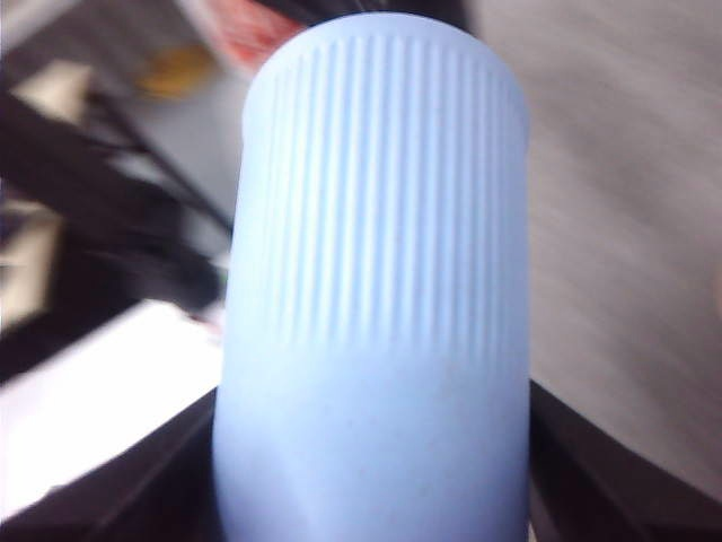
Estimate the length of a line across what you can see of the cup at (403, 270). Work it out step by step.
Real size ≈ 5.2 cm
Opposite edges: (229, 271), (527, 270)
Size in the image = √((527 - 229)² + (271 - 270)²) = 298 px
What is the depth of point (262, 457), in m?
0.073
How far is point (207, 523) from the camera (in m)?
0.073
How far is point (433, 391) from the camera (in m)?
0.072
